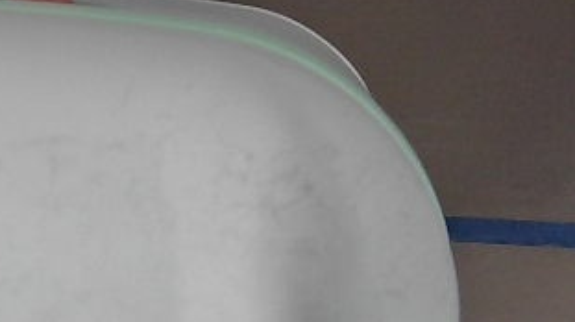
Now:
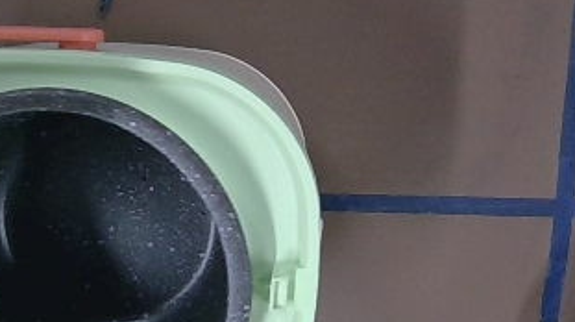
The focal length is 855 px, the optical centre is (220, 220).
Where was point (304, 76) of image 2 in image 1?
[383, 48]
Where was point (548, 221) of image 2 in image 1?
out of view
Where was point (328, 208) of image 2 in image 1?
hidden
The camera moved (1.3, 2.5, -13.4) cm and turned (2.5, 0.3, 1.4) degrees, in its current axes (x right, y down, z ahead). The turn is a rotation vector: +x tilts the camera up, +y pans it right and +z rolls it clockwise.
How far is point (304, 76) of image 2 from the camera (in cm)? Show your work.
Same point in image 1: (383, 48)
Lens distortion: small
With the camera's turn undone = (383, 48) rotated by (-2.5, -0.3, -1.4) degrees = (373, 83)
Shift in x = 373 - 304 = 69 px
Pixels from centre = 373 - 220 = 153 px
Depth = (focal length * move right - pixels from centre * move ahead) / shift = (855 * 1.3 - 153 * (-13.4)) / 69 = (1111.5 - (-2050.2)) / 69 = 3161.7 / 69 = 45.8 cm
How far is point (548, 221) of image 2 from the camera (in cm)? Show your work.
Same point in image 1: out of view, so can't triangulate
Estimated depth ≈ 45.9 cm
